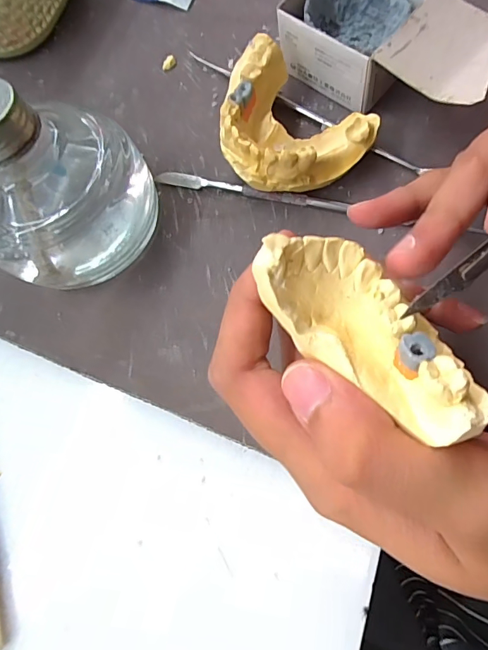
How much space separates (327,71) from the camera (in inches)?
7.64

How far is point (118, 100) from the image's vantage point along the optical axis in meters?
0.229

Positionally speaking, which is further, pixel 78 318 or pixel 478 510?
pixel 78 318

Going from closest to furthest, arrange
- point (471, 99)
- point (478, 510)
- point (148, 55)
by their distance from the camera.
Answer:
point (478, 510) → point (471, 99) → point (148, 55)

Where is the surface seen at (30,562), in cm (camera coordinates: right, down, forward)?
(-7.9, 8.8, 18.1)

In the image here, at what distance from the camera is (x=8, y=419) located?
0.643 feet

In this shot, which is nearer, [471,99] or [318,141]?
[471,99]

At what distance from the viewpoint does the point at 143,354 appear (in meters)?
0.188

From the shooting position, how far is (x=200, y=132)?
0.216 meters

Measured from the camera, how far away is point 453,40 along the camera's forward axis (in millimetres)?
169

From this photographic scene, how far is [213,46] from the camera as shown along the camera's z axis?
0.753 feet

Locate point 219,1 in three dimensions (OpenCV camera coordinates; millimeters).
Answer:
(-14, -191, 239)

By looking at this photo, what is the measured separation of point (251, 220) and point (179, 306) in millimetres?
52

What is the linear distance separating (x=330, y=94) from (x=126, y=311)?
0.146 metres

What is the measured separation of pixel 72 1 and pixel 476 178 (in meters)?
0.264

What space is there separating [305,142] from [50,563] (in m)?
0.200

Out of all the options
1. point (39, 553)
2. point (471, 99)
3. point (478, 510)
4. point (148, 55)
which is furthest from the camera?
point (148, 55)

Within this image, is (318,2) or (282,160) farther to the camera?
(318,2)

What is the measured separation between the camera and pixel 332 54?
18.2 cm

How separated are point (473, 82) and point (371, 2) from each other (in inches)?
3.24

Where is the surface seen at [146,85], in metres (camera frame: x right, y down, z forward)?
(-0.052, -0.130, 0.228)

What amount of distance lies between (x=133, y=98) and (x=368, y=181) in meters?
0.133

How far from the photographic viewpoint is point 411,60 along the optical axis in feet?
0.550
